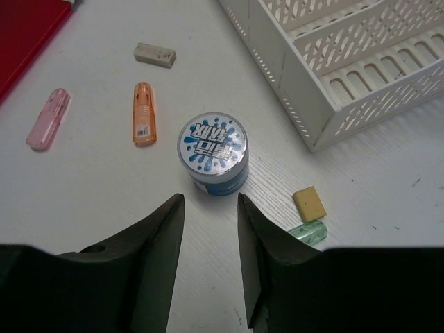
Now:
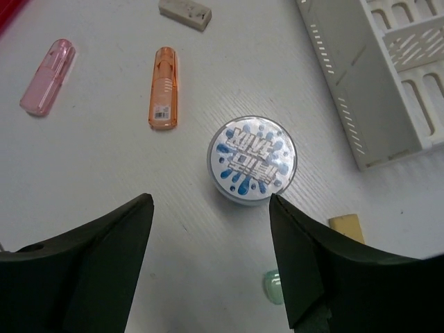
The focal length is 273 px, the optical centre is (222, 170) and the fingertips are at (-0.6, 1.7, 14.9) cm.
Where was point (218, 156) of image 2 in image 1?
[186, 145]
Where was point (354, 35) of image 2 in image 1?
[277, 46]
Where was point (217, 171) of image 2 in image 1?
[186, 156]
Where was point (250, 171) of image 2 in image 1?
[212, 152]
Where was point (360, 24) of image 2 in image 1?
[276, 36]
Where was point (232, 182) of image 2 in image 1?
[199, 163]
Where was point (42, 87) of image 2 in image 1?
[44, 126]
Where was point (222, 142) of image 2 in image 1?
[187, 135]
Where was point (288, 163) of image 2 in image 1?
[241, 142]
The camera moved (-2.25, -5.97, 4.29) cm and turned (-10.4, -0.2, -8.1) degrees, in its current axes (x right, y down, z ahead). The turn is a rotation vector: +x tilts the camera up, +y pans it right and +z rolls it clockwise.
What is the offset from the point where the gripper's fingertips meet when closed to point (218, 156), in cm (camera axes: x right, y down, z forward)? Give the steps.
In image 1: (186, 145)
Lens distortion: small
Without the rotation = (186, 145) rotated by (10.4, 0.2, 8.1) degrees = (193, 89)
Shift in y = 89 − 156 = -67 px
Pixels from centre = 89 − 170 = -81 px
Depth = (focal length × move down − pixels from centre × move ahead) / shift = (273 × (-5.97) − (-81) × 4.29) / (-67) = (-1629.81 − (-347.49)) / (-67) = -1282.32 / (-67) = 19.1 cm
Right of the camera = (x − centre x) × depth / focal length = (218 − 222) × 19.1 / 273 = -0.3 cm
Down from the camera = (y − centre y) × depth / focal length = (156 − 170) × 19.1 / 273 = -1.0 cm
Offset = (right, down, depth) − fingertips = (-0.3, -1.0, 19.1) − (-0.6, 1.7, 14.9) = (0.3, -2.7, 4.2) cm
Between the fingers? no
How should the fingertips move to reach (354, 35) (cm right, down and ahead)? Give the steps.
In image 1: (277, 46)
Lens distortion: small
Without the rotation = (277, 46) rotated by (10.4, 0.2, 8.1) degrees = (306, -9)
Shift in x = 306 − 354 = -48 px
Pixels from centre = 306 − 222 = 84 px
Depth = (focal length × move right − pixels from centre × move ahead) / shift = (273 × (-2.25) − 84 × 4.29) / (-48) = (-614.25 − 360.36) / (-48) = -974.61 / (-48) = 20.3 cm
Right of the camera ≈ 10.0 cm
Down from the camera ≈ -10.2 cm
Offset = (right, down, depth) − fingertips = (10.0, -10.2, 20.3) − (-0.6, 1.7, 14.9) = (10.6, -11.9, 5.4) cm
Between the fingers? no
